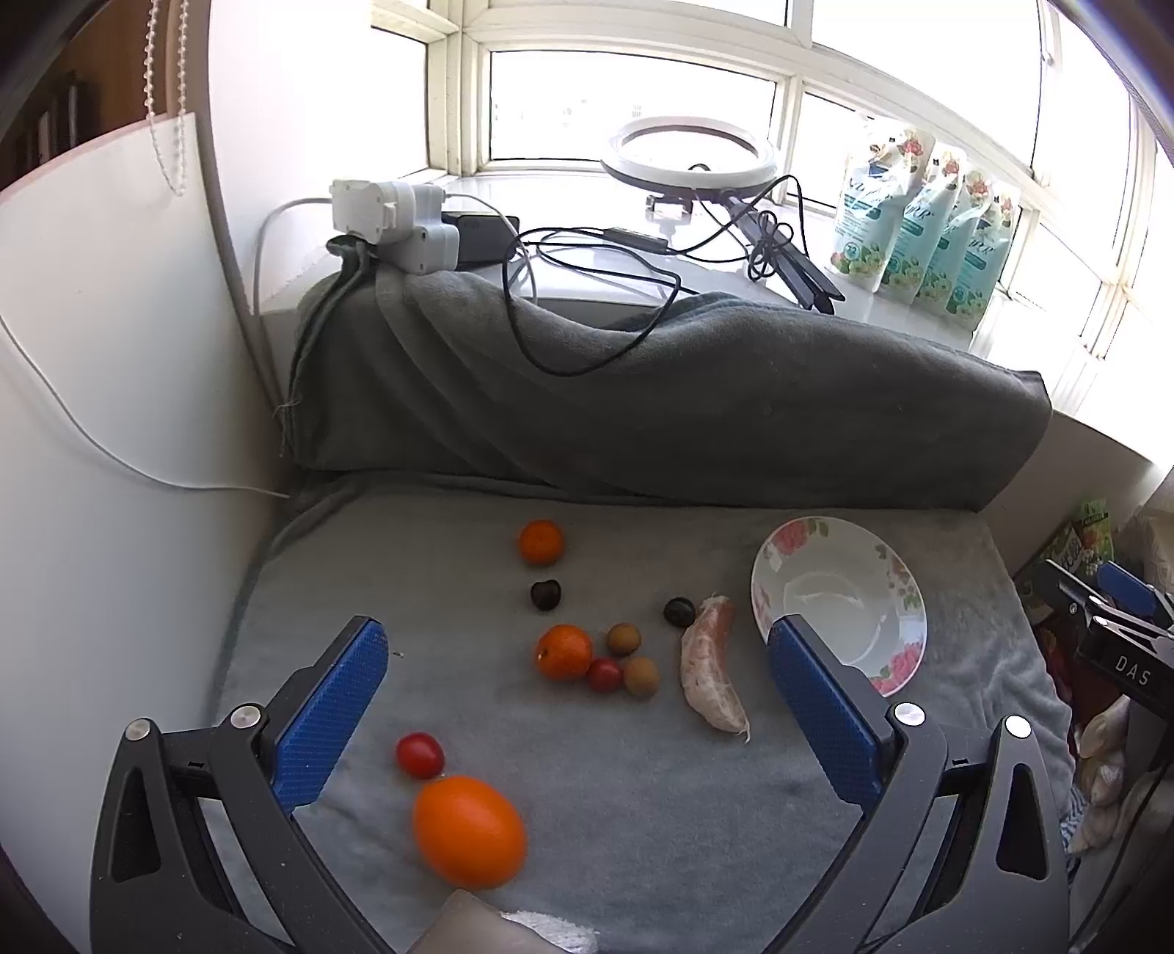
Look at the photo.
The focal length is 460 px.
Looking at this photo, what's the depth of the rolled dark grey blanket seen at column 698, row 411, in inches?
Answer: It's roughly 13.1 inches from the lens.
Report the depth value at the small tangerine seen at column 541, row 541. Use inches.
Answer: About 14.3 inches from the camera.
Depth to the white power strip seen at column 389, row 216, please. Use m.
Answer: About 0.266 meters.
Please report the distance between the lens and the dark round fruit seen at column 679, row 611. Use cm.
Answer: Roughly 33.7 centimeters from the viewpoint.
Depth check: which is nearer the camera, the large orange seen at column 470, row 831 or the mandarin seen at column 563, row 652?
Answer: The large orange sits closer.
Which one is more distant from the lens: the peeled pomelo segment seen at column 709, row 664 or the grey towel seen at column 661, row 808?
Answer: My answer is the peeled pomelo segment.
